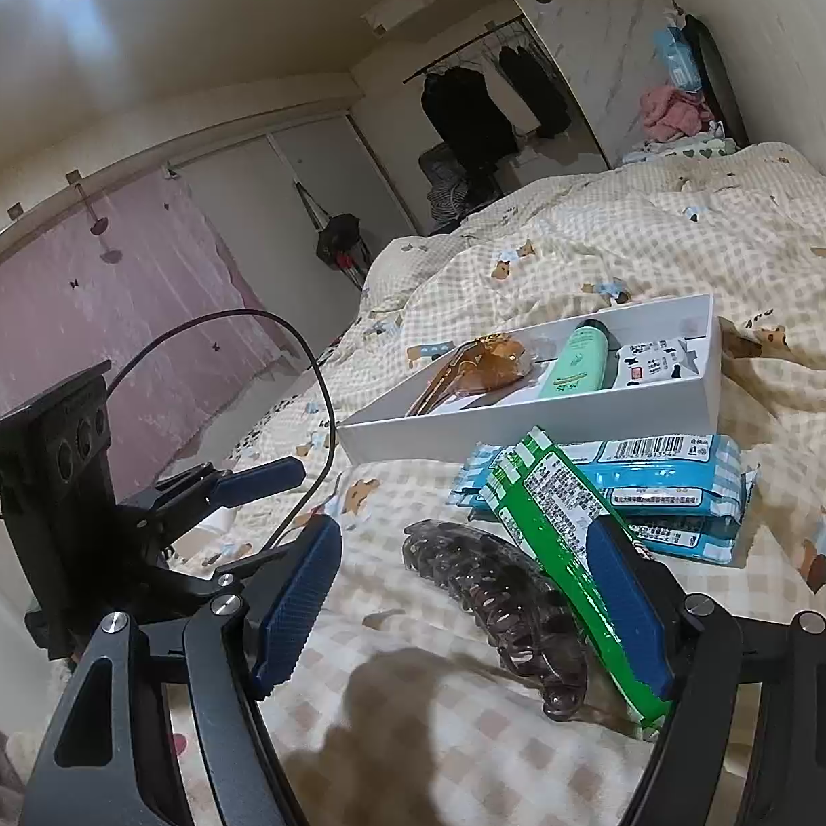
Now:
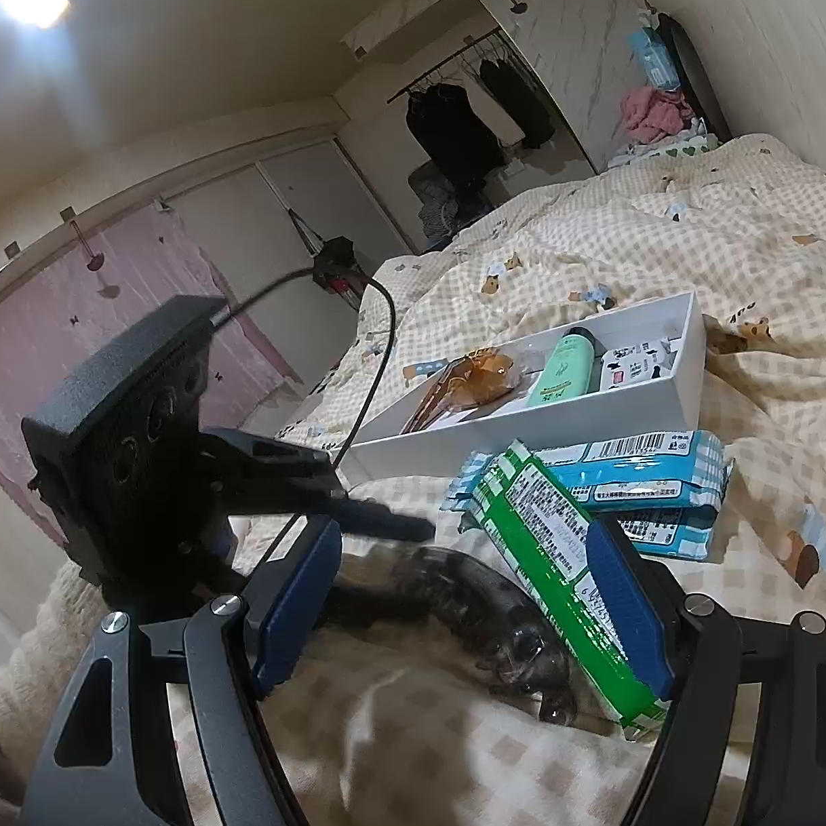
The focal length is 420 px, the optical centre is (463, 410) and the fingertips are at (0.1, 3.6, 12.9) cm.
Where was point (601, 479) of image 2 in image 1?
[618, 482]
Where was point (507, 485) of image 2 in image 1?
[525, 473]
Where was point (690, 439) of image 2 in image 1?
[710, 444]
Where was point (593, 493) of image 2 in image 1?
[609, 496]
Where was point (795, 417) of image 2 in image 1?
[807, 427]
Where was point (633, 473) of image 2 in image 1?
[652, 478]
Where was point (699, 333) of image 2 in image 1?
[716, 335]
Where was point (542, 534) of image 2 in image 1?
[563, 526]
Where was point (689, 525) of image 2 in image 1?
[712, 532]
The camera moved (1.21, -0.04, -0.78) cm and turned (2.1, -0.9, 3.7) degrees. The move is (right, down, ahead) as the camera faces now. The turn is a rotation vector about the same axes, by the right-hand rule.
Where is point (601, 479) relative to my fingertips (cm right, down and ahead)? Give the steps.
Same point in image 1: (618, 482)
Lens distortion: too large to triangulate
Depth by eye ≈ 15.4 cm
Right of the camera ≈ 5.3 cm
Down from the camera ≈ 2.6 cm
From the fingertips = (right, down, depth) − fingertips = (5.3, 2.6, 15.4) − (0.1, 3.6, 12.9) = (5.2, -1.0, 2.5) cm
If I closed now, would that point be between the fingertips? no
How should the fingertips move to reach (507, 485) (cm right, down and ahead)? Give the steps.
Same point in image 1: (525, 473)
Lens distortion: small
With the camera's turn undone = (525, 473) rotated by (-2.1, 0.9, -3.7) degrees = (537, 485)
Parallax in x = 537 − 507 = 30 px
Pixels from centre = 537 − 463 = 74 px
Depth = (focal length × move right − pixels from centre × move ahead) ÷ parallax = (420 × 1.21 − 74 × (-0.78)) ÷ 30 = (508.2 − (-57.72)) ÷ 30 = 565.92 ÷ 30 = 18.9 cm
Right of the camera = (x − centre x) × depth ÷ focal length = (507 − 463) × 18.9 ÷ 420 = 2.0 cm
Down from the camera = (y − centre y) × depth ÷ focal length = (485 − 410) × 18.9 ÷ 420 = 3.4 cm
From the fingertips = (right, down, depth) − fingertips = (2.0, 3.4, 18.9) − (0.1, 3.6, 12.9) = (1.9, -0.2, 6.0) cm
If I closed now, would that point be between the fingertips? no
